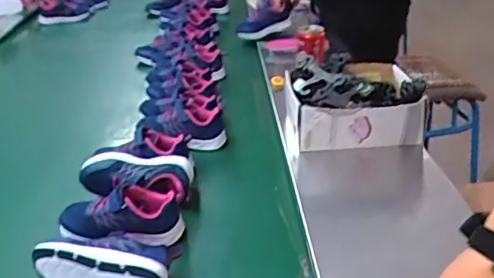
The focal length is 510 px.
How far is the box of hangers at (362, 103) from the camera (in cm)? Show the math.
Edge pixels: (285, 102), (425, 102)
Physical span across the view: about 25.8 cm
Span in the image = 425 - 285 = 140 px
Distance from the camera = focal length * physical span / span in the image = 510 * 25.8 / 140 = 94.0 cm
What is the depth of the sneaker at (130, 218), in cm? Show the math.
Edge pixels: (60, 213), (185, 223)
Physical span across the view: about 17.2 cm
Span in the image = sqrt((185 - 60)^2 + (223 - 213)^2) = 125 px
Distance from the camera = focal length * physical span / span in the image = 510 * 17.2 / 125 = 70.2 cm
